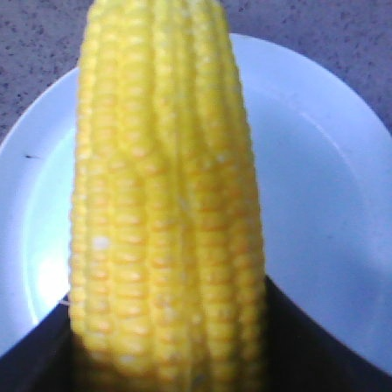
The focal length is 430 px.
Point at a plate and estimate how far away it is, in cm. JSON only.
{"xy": [335, 201], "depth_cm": 18.1}
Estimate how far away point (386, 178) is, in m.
0.17
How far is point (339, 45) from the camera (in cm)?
19.6
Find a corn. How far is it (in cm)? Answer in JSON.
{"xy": [168, 192], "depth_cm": 8.4}
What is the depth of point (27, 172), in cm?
20.2
